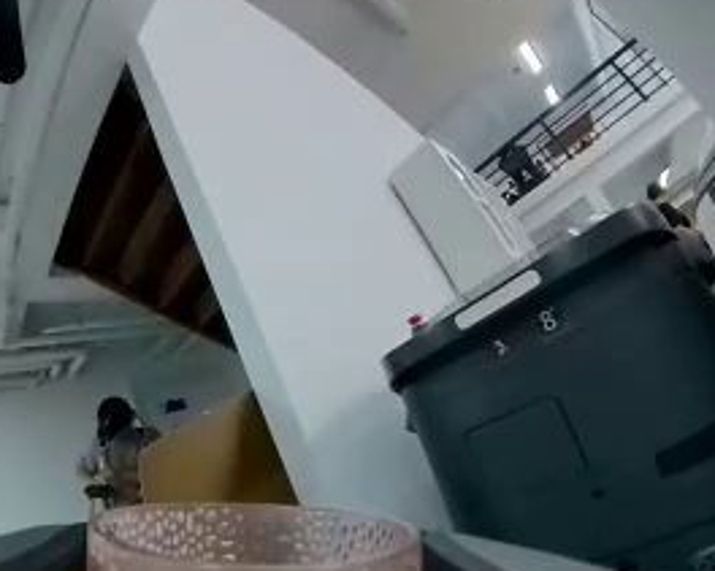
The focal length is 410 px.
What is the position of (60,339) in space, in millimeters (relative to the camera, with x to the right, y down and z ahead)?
(-2082, 349, 2384)

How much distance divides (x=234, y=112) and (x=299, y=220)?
485 millimetres

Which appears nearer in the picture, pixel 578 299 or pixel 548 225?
pixel 578 299

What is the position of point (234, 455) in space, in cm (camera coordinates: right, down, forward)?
(-25.5, 36.7, 79.7)

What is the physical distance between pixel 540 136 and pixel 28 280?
19.642 ft

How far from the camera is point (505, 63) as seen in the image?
5.517m

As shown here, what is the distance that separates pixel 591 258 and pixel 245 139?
1.057 metres

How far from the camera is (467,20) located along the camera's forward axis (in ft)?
17.118

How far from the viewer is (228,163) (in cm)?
109.3

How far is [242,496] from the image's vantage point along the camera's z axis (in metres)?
0.809

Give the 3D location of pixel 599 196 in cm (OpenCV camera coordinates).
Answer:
(299.6, -112.2, 493.1)

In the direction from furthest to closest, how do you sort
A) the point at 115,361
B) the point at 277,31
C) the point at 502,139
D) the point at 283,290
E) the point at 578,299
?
the point at 502,139 > the point at 115,361 > the point at 277,31 > the point at 283,290 > the point at 578,299

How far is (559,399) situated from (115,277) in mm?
2397

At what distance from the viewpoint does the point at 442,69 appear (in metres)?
5.629

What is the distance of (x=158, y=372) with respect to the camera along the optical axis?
11.494ft

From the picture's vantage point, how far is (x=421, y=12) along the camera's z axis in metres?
5.159

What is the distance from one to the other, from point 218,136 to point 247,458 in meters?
0.904

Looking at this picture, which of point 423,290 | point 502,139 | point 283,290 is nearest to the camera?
point 283,290

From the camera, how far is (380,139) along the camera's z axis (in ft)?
7.722

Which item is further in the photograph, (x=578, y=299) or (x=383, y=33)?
(x=383, y=33)

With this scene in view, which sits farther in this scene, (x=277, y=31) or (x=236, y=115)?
(x=277, y=31)

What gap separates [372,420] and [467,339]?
37.1 centimetres

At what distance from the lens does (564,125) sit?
5.325m
